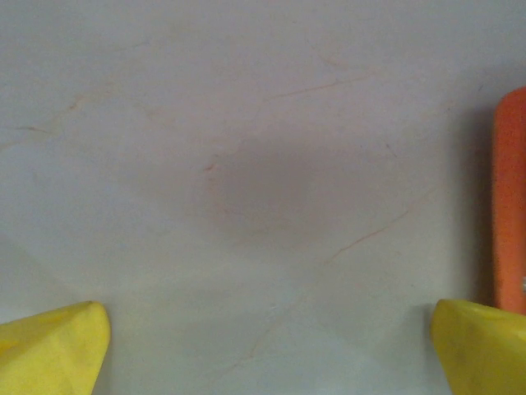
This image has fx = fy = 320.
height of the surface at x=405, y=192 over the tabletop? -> 0.000 meters
